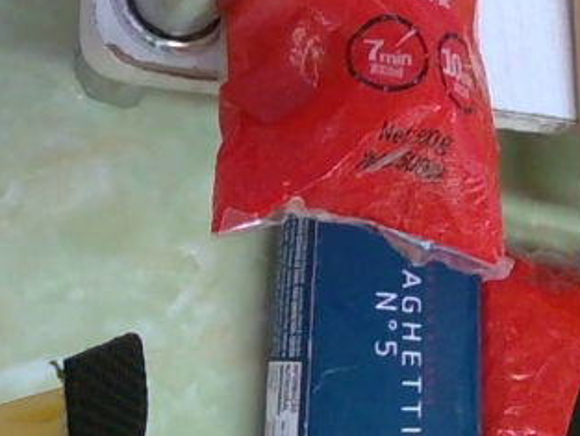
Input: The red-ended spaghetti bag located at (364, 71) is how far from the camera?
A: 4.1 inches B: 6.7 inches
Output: B: 6.7 inches
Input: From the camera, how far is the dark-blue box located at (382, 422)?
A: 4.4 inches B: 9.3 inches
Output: B: 9.3 inches
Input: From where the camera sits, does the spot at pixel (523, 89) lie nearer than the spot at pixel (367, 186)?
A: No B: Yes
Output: A: No
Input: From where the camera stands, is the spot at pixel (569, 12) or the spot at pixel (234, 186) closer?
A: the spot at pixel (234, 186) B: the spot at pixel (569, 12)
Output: A: the spot at pixel (234, 186)
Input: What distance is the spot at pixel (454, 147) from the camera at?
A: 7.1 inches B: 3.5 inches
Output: A: 7.1 inches
